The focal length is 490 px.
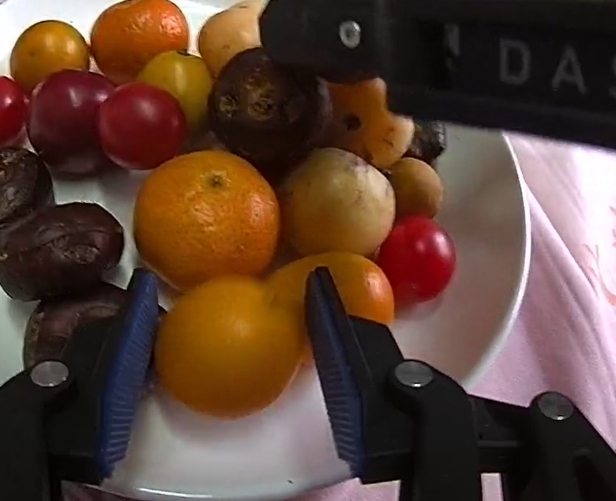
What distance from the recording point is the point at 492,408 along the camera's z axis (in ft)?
0.28

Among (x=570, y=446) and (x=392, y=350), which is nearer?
(x=570, y=446)

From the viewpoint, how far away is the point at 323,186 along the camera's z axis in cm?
15.1

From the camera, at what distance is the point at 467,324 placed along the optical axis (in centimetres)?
16.3

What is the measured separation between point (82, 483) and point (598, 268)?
237 millimetres

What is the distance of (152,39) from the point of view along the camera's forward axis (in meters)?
0.18

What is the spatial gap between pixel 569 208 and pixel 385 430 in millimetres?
201

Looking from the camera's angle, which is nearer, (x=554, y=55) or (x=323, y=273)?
(x=554, y=55)

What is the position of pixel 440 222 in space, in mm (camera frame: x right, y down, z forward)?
(56, -10, 199)

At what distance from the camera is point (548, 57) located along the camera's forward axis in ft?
0.17

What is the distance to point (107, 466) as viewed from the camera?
0.07m

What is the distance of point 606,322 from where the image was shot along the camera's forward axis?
0.657 feet

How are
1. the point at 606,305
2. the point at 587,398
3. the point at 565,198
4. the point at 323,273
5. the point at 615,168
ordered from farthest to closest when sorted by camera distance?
1. the point at 615,168
2. the point at 565,198
3. the point at 606,305
4. the point at 587,398
5. the point at 323,273

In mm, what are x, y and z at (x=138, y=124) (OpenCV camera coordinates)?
(-53, -39, 141)

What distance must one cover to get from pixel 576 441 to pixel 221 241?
0.11 meters

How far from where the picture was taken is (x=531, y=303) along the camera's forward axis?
0.20 metres

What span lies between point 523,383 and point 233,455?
4.74 inches

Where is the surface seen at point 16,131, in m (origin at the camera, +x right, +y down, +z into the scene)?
(-0.112, -0.043, 0.159)

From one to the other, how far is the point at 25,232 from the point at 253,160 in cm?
7.5

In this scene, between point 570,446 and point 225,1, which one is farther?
point 225,1

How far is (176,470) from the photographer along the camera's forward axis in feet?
0.38

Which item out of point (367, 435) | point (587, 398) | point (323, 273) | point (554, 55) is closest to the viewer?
point (554, 55)

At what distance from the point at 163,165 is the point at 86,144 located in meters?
0.04
